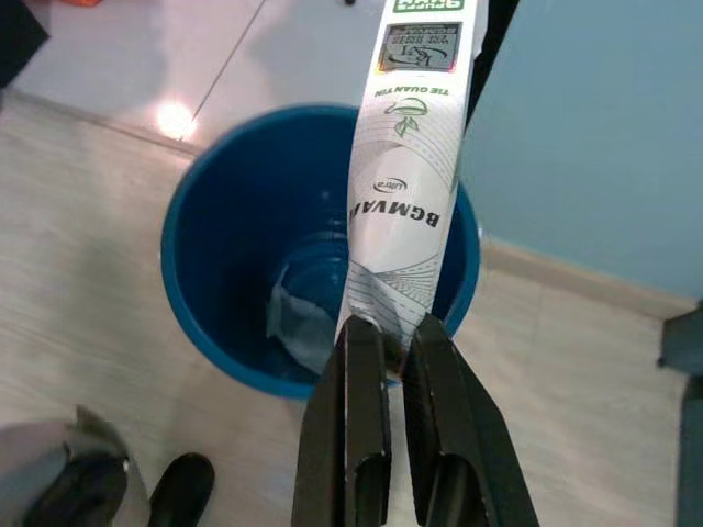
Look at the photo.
Prompt: Is it the spot at pixel (370, 315) or the spot at pixel (271, 316) that's closer to the camera?
Response: The spot at pixel (370, 315).

Prompt: Is it the spot at pixel (194, 320) or the spot at pixel (303, 452) that's closer to the camera?
Response: The spot at pixel (303, 452).

Prompt: Is it the spot at pixel (321, 436) or the spot at pixel (508, 92) that's closer to the camera?
Response: The spot at pixel (321, 436).

Prompt: Tell me the distance between the camera and the spot at pixel (684, 70).
Response: Approx. 351 mm.

Prompt: Could you tell me how far apart the spot at pixel (684, 70) and the spot at pixel (303, 452) really are?
Response: Approx. 431 mm.

